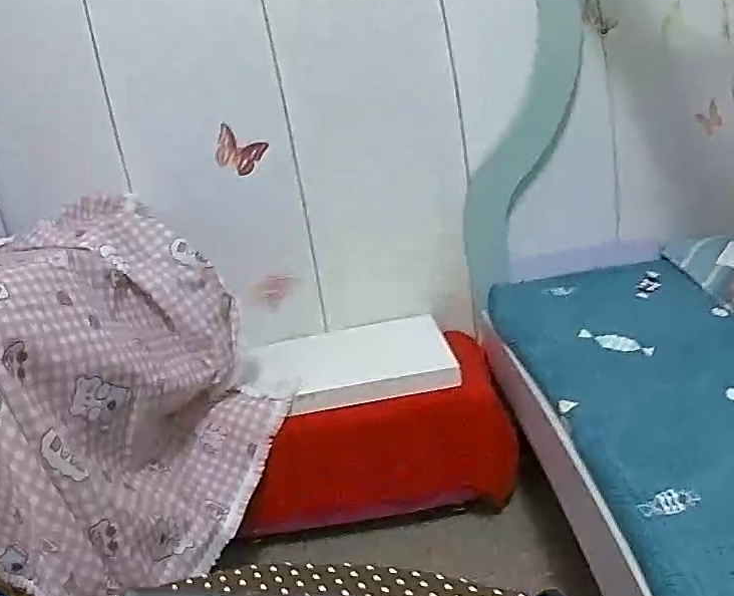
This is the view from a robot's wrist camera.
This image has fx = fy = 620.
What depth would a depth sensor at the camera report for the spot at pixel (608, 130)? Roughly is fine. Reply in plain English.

About 146 centimeters.

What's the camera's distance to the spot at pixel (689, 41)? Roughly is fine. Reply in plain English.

The depth is 139 centimeters.

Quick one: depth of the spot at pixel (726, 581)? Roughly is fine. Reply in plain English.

Its depth is about 62 centimeters.

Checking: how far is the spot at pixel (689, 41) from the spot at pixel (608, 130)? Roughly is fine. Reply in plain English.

Approximately 37 centimeters.

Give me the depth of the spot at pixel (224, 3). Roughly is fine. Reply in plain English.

I'd say 129 centimeters.

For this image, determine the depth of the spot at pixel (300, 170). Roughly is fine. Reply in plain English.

It's roughly 144 centimeters from the lens.

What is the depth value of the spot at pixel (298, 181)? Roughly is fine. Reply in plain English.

Depth: 145 centimeters.

